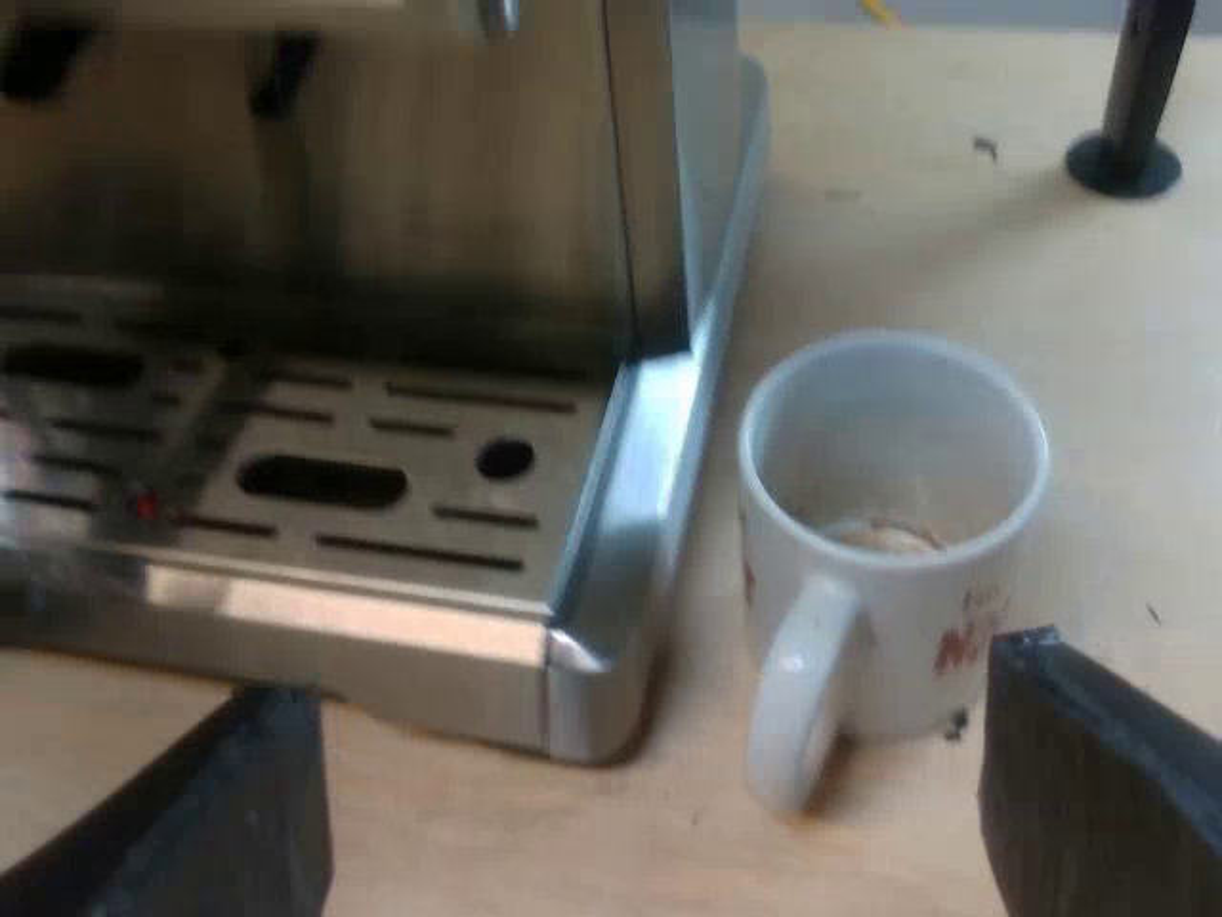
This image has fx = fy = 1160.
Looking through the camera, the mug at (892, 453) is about 36.7 centimeters away.
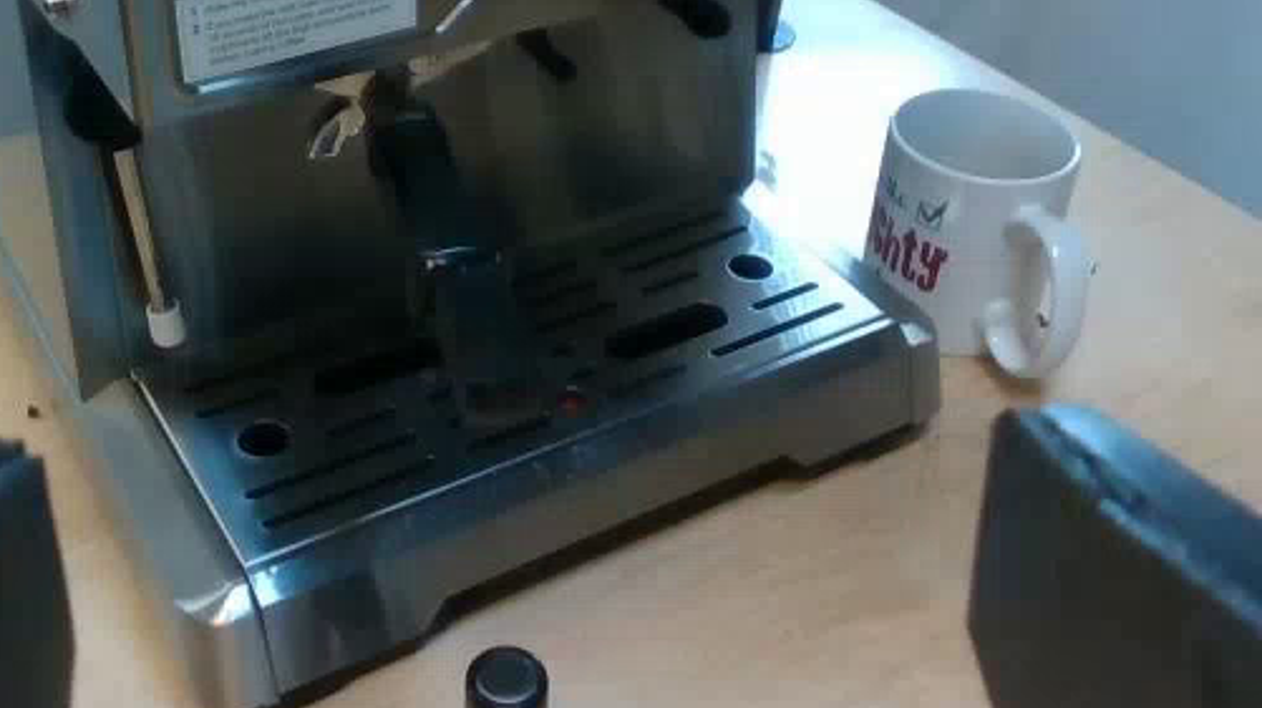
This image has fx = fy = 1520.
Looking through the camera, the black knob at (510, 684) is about 44.4 centimeters away.
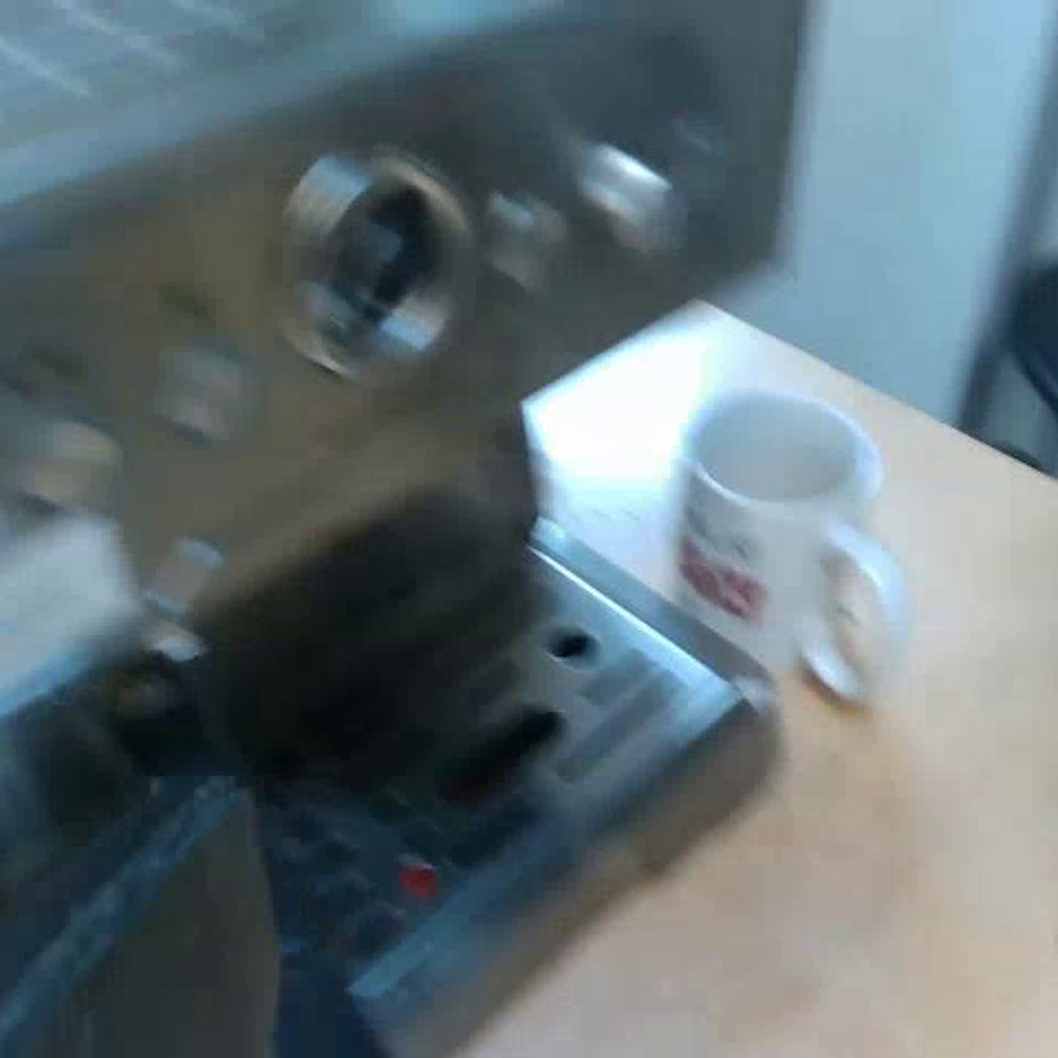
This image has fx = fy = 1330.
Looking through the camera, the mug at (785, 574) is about 53.5 centimeters away.
